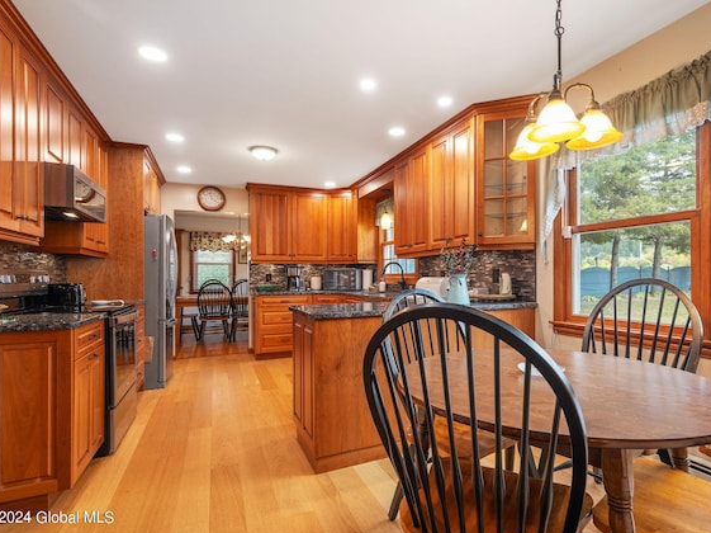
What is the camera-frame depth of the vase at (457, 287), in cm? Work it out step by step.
Opposite edges: (458, 273), (458, 304)
Physical size across the line of sight ≈ 20.1 cm
Size in the image = 304 − 273 = 31 px
Focal length ≈ 380 px
Distance = focal length × physical size / size in the image = 380 × 20.1 / 31 = 246.4 cm
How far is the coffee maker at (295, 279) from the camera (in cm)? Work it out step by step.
Opposite edges: (295, 264), (294, 291)
Physical size across the line of sight ≈ 39.4 cm
Size in the image = √((295 − 294)² + (291 − 264)²) = 27 px
Distance = focal length × physical size / size in the image = 380 × 39.4 / 27 = 554.5 cm
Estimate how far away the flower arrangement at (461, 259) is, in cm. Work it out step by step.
Opposite edges: (440, 254), (477, 254)
Physical size across the line of sight ≈ 28.0 cm
Size in the image = 477 − 440 = 37 px
Distance = focal length × physical size / size in the image = 380 × 28.0 / 37 = 287.6 cm
